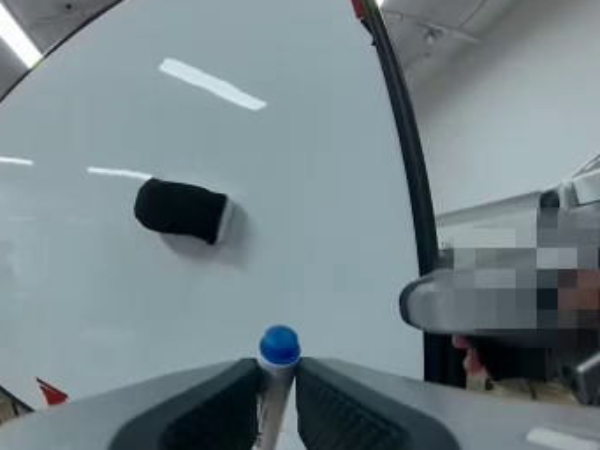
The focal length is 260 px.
* **the dark eraser at x=180, y=208 camera range (cm):** 27.3
* **the dark eraser at x=180, y=208_width (cm):** 5.5
